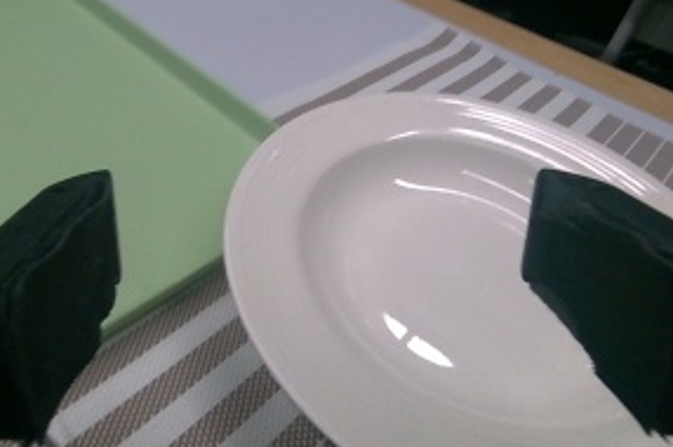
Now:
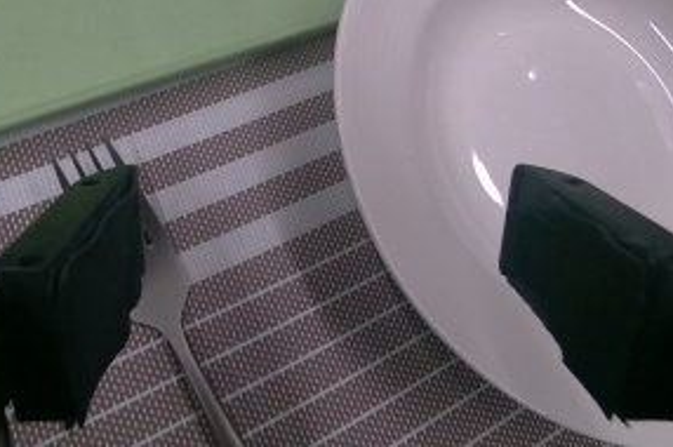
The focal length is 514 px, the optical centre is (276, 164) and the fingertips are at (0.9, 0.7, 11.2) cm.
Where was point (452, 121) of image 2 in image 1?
[354, 294]
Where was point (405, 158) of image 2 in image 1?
[318, 336]
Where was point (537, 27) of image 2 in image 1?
[388, 205]
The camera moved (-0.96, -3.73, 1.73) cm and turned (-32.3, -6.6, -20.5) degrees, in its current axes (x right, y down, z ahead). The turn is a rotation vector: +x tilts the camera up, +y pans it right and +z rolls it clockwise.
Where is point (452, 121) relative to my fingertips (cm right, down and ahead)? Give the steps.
In image 1: (354, 294)
Lens distortion: small
Corrected for the turn = (354, 294) rotated by (32.3, 6.6, 20.5) degrees = (418, 33)
Parallax in y = 33 - 121 = -88 px
Pixels from centre = 33 - 164 = -131 px
Depth = (focal length · move down - pixels from centre · move ahead) / parallax = (514 · (-3.73) - (-131) · 1.73) / (-88) = (-1917.22 - (-226.63)) / (-88) = -1690.59 / (-88) = 19.2 cm
Right of the camera = (x - centre x) · depth / focal length = (452 - 276) · 19.2 / 514 = 6.6 cm
Down from the camera = (y - centre y) · depth / focal length = (121 - 164) · 19.2 / 514 = -1.6 cm
Offset = (right, down, depth) - fingertips = (6.6, -1.6, 19.2) - (0.9, 0.7, 11.2) = (5.7, -2.3, 8.0) cm
Would the fingertips close on that exact spot? no
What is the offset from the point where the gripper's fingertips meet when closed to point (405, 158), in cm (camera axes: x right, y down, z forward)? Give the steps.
In image 1: (318, 336)
Lens distortion: small
Corrected for the turn = (318, 336) rotated by (32.3, 6.6, 20.5) degrees = (366, 59)
Parallax in y = 59 - 158 = -99 px
Pixels from centre = 59 - 164 = -105 px
Depth = (focal length · move down - pixels from centre · move ahead) / parallax = (514 · (-3.73) - (-105) · 1.73) / (-99) = (-1917.22 - (-181.65)) / (-99) = -1735.57 / (-99) = 17.5 cm
Right of the camera = (x - centre x) · depth / focal length = (405 - 276) · 17.5 / 514 = 4.4 cm
Down from the camera = (y - centre y) · depth / focal length = (158 - 164) · 17.5 / 514 = -0.2 cm
Offset = (right, down, depth) - fingertips = (4.4, -0.2, 17.5) - (0.9, 0.7, 11.2) = (3.5, -0.9, 6.3) cm
Would the fingertips close on that exact spot? no
